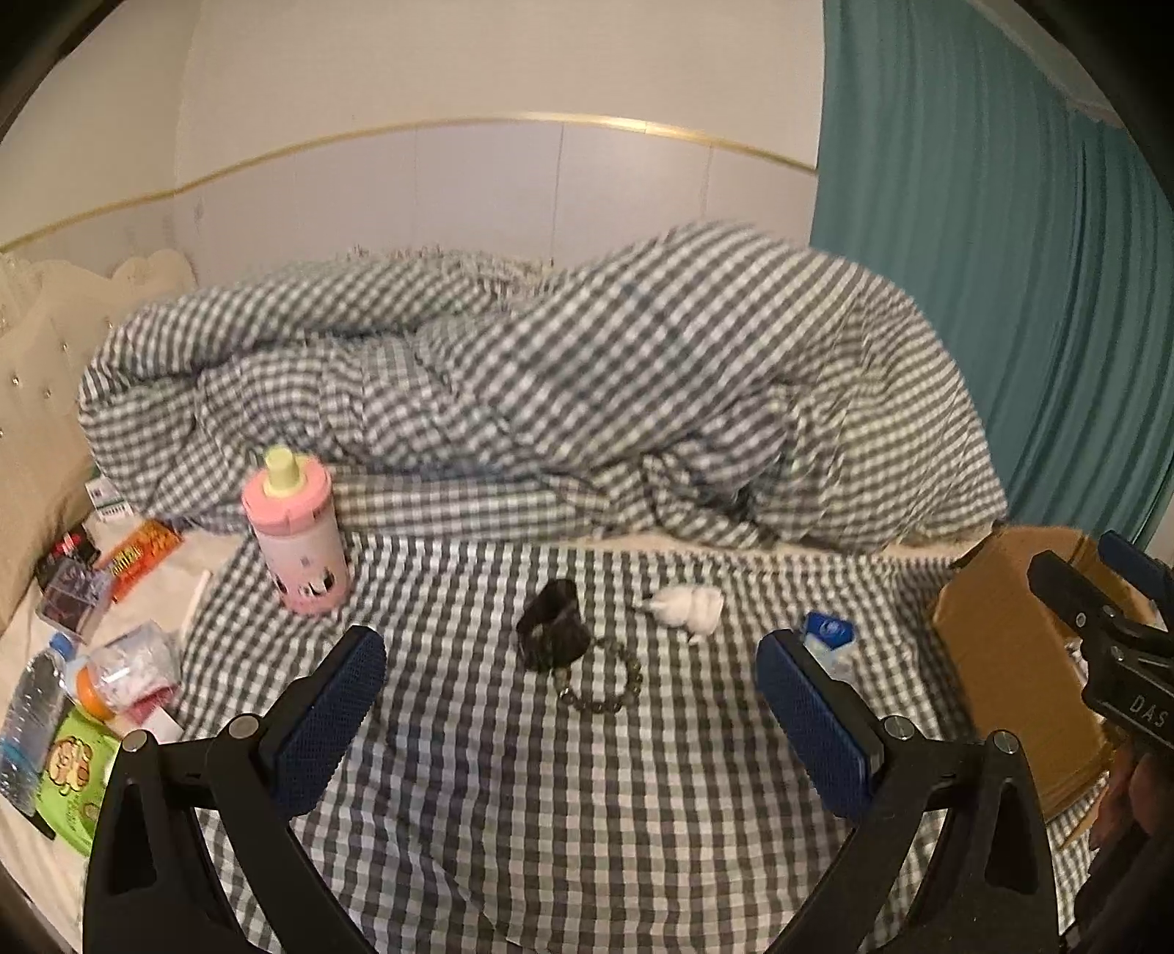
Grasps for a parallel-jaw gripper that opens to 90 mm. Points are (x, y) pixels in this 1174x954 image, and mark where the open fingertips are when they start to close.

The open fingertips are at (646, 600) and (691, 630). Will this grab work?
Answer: No

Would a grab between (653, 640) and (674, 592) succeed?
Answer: Yes

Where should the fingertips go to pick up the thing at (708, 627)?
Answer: [[629, 613], [724, 620]]

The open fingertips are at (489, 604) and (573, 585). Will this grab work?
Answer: No

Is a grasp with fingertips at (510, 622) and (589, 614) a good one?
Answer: Yes

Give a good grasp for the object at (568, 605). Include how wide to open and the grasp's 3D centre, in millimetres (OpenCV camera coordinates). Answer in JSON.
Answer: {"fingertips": [[508, 630], [599, 636]], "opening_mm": 77, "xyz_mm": [-13, 109, 367]}

